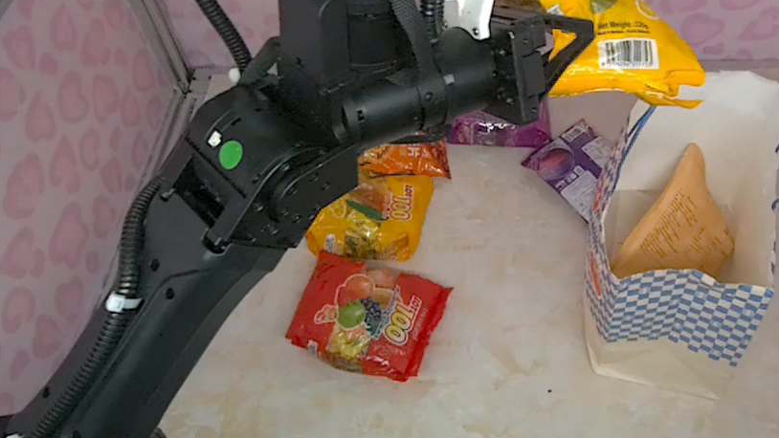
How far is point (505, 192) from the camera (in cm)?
106.6
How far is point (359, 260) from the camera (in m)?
0.961
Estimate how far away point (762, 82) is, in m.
0.847
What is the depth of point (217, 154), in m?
0.377
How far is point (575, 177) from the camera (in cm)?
104.8
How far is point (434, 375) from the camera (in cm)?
89.9
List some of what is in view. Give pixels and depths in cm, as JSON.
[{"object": "purple snack packet", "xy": [575, 162], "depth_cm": 106.7}]
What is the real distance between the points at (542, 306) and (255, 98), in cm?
64.5
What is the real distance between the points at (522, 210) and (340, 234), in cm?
26.4
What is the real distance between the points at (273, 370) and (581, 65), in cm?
61.7
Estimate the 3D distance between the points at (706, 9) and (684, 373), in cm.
60.5
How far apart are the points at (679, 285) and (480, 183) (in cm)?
42.2
